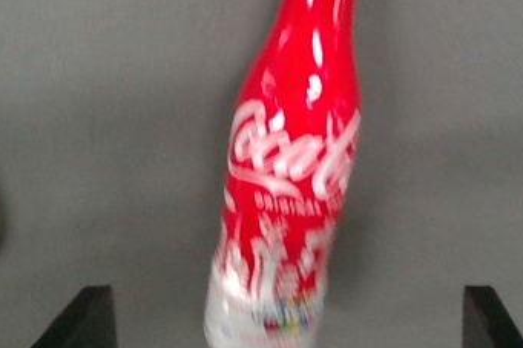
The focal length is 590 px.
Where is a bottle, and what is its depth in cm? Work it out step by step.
Pixel: (298, 115)
Opposite edges: (231, 137), (353, 158)
Span in pixels = √((353 − 231)² + (158 − 137)²) = 124 px
Physical span ≈ 4.8 cm
Distance from the camera = focal length × physical span / span in pixels = 590 × 4.8 / 124 = 22.8 cm
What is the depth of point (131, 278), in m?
0.29
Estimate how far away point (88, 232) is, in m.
0.28
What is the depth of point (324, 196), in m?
0.22
